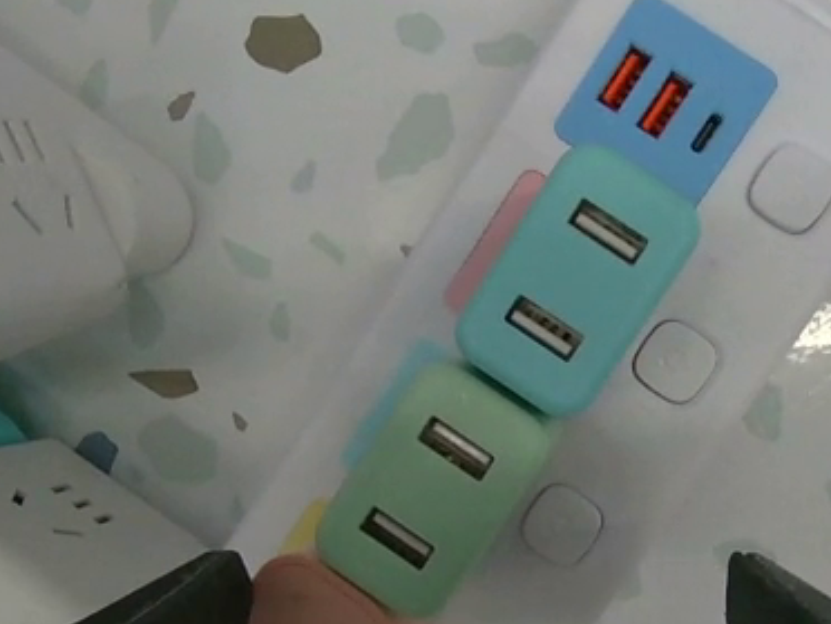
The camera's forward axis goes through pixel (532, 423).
How far is the socket from the fingertips along the camera's axes (x right, y down, z forward)? Express x, y, z in mm as the signed offset from the fingertips to it.

[30, -17, 37]

